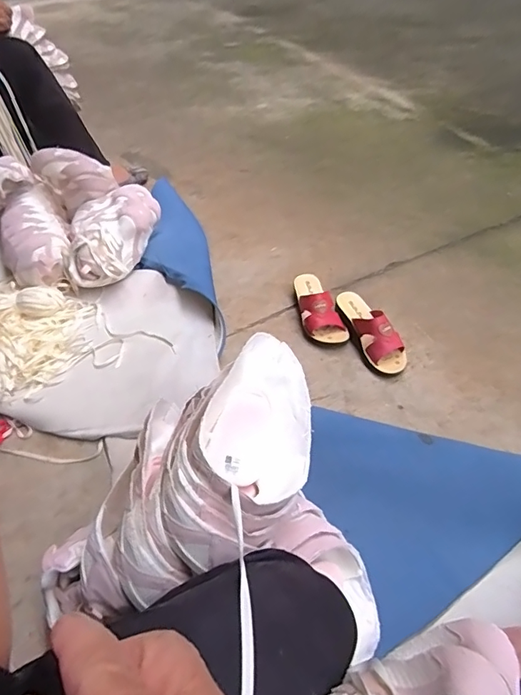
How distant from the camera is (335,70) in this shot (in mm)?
2141

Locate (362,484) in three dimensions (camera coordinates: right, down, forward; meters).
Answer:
(0.163, 0.219, 0.742)

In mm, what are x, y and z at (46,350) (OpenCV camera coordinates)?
(-461, 7, 1006)

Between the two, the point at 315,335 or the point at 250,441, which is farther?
the point at 315,335

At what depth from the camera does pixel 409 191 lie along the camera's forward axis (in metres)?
1.407

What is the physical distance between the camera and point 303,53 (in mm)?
2277

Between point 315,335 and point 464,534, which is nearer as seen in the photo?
point 464,534

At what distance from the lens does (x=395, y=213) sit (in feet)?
4.345

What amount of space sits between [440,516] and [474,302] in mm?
589

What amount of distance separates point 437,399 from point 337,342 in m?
0.236

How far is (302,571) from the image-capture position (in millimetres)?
429

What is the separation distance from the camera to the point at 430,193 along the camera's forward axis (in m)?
1.404

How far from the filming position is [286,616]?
37.4cm

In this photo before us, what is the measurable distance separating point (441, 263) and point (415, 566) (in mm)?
779

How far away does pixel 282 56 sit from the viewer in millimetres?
2262

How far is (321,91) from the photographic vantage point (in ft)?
6.480

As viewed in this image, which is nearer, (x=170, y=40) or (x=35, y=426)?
(x=35, y=426)

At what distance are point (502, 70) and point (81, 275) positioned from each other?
85.59 inches

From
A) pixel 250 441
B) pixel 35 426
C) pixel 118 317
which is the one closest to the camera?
pixel 250 441

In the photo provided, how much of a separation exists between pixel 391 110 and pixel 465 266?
1.002 m

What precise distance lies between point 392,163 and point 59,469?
1.347 meters

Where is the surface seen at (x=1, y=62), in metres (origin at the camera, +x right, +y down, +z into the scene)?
(-0.645, -0.711, 1.163)

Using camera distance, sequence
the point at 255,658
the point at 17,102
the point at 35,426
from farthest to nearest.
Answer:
the point at 17,102
the point at 35,426
the point at 255,658
